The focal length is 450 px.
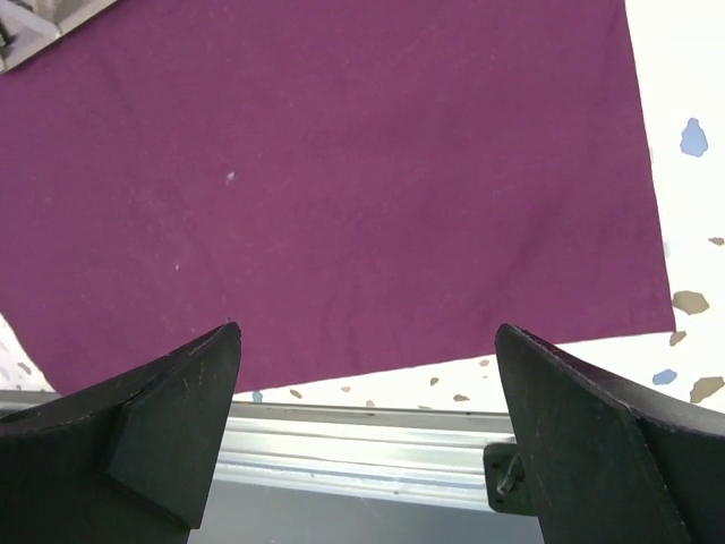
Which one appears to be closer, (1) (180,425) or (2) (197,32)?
(1) (180,425)

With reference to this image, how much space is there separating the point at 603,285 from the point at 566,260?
0.093 ft

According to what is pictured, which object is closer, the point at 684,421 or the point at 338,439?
the point at 684,421

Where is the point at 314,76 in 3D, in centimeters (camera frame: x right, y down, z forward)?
(-3.6, -12.6, 27.5)

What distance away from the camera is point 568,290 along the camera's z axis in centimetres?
28.9

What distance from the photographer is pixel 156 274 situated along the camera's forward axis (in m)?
0.384

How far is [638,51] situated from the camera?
22.6 centimetres

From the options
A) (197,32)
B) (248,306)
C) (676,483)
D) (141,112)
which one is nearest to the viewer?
(676,483)

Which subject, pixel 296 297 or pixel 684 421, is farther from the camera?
pixel 296 297

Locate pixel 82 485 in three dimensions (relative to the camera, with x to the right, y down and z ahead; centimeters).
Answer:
(-4.5, 3.2, 6.8)

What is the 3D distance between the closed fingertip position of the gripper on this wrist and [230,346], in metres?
0.044

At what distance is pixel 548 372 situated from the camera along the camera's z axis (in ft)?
0.344

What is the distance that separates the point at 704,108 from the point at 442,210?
147 millimetres

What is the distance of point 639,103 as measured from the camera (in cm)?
23.4

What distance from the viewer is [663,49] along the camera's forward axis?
0.223 m

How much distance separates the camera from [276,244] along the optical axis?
0.337 metres

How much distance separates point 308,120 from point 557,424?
0.246 m

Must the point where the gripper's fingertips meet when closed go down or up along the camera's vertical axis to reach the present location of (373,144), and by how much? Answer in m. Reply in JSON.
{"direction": "up", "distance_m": 0.103}

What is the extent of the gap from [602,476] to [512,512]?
34.4cm

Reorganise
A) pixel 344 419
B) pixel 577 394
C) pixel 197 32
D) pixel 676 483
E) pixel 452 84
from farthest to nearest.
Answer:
pixel 344 419 > pixel 197 32 > pixel 452 84 > pixel 577 394 > pixel 676 483

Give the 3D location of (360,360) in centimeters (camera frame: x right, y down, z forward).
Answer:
(-0.9, 6.6, 36.2)

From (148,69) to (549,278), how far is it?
1.003 feet

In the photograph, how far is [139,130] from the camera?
0.327 m

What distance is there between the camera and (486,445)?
0.366 meters

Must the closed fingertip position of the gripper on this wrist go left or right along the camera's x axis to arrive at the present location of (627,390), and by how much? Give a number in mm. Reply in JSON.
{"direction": "right", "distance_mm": 52}

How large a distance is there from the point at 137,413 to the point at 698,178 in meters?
0.287

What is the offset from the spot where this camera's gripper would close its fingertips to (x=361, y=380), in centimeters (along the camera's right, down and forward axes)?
(-0.7, 6.7, 22.5)
